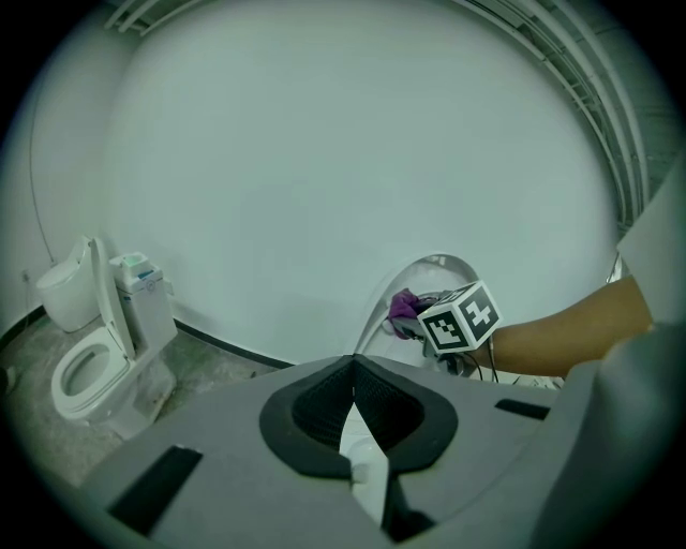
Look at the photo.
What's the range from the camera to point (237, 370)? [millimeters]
839 mm
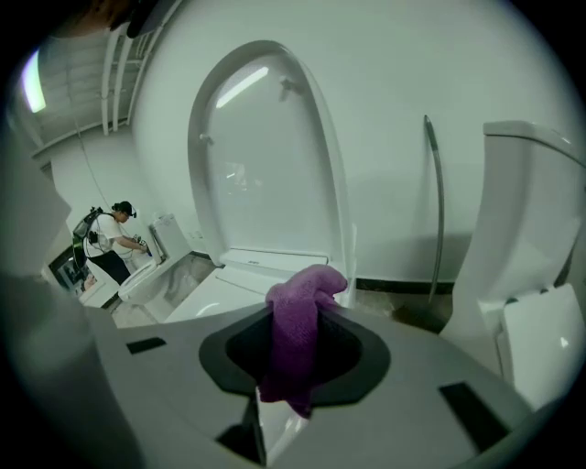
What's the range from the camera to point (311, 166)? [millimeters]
217 mm
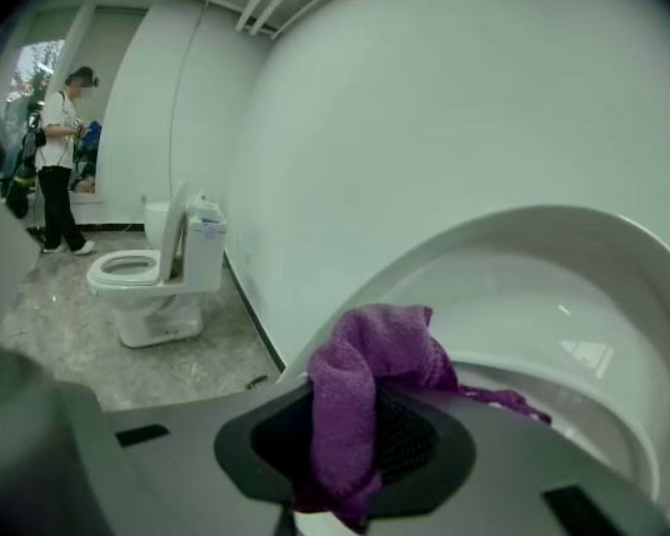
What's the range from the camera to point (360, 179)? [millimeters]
591 mm
